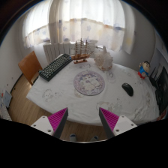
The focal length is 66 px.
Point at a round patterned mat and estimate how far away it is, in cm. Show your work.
Location: (88, 82)
Endpoints: (73, 83), (104, 83)
Size in pixels = 104 - 73 = 31 px
Physical size ~ 21.9 cm
Distance = focal length * physical size / size in pixels = 66 * 21.9 / 31 = 46.6 cm
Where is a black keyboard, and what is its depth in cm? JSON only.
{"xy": [55, 67], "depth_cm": 49.2}
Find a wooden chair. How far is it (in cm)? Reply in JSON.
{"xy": [31, 66], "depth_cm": 70.5}
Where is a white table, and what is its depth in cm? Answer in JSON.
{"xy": [67, 101], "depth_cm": 36.1}
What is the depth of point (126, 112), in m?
0.322
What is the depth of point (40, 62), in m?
1.271
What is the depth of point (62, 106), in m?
0.338
